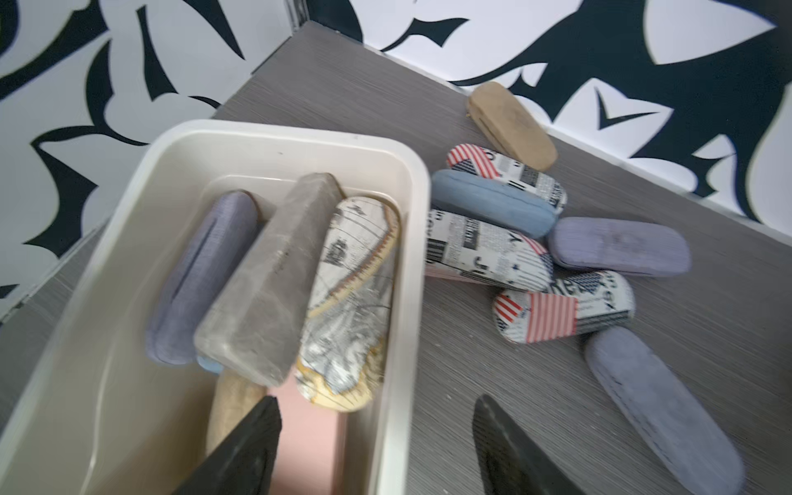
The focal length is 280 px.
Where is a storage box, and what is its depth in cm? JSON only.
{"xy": [105, 430], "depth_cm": 19.1}
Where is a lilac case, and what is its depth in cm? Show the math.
Location: (633, 248)
Endpoints: (617, 271), (622, 220)
Size in pixels = √((622 − 617)² + (271 − 220)²) = 51 px
Real size ≈ 6.0 cm
Distance = focal length × real size / size in pixels = 280 × 6.0 / 51 = 32.9 cm
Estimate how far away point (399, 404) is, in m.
0.159
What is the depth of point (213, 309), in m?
0.176
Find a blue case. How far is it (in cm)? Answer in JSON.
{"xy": [474, 196], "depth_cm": 33.6}
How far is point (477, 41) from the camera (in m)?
0.440
